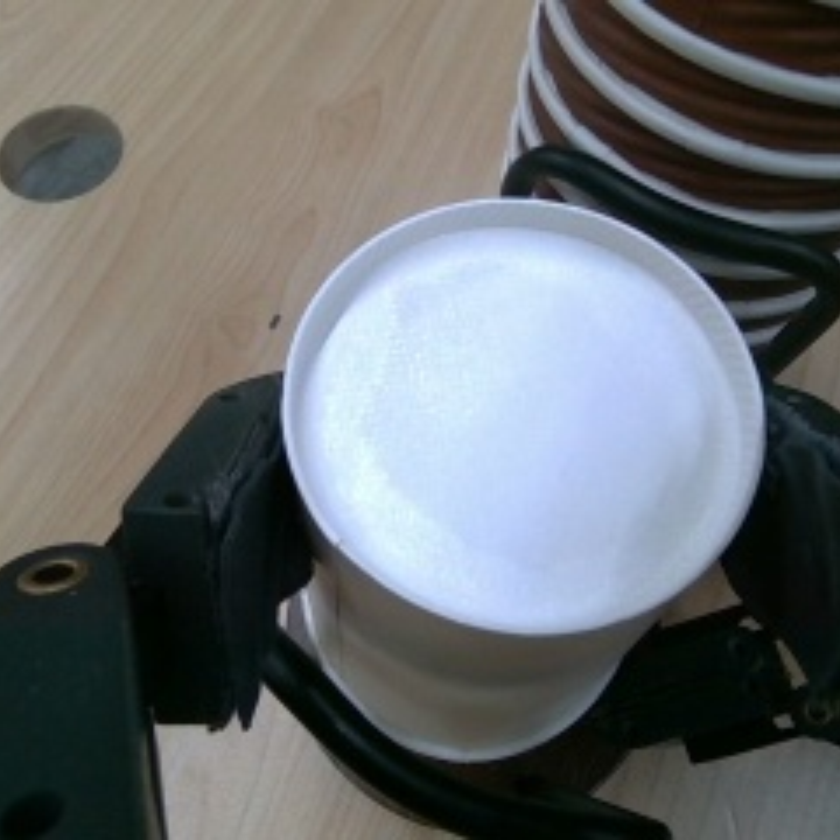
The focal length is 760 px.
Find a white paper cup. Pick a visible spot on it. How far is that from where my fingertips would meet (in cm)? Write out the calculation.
Where the fingertips would meet: at (498, 433), depth ≈ 11.2 cm
White paper cup: at (519, 411), depth ≈ 8.4 cm
Forward = object depth - fingertip depth = 8.4 - 11.2 = -2.8 cm
Right of the fingertips ≈ 0.0 cm
Down from the fingertips ≈ -0.3 cm
Straight-line distance = √(forward² + right² + down²) = √((-2.8)² + 0.0² + (-0.3)²) = 2.8 cm
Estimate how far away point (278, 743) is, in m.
0.215
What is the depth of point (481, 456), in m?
0.081
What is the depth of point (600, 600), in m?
0.075
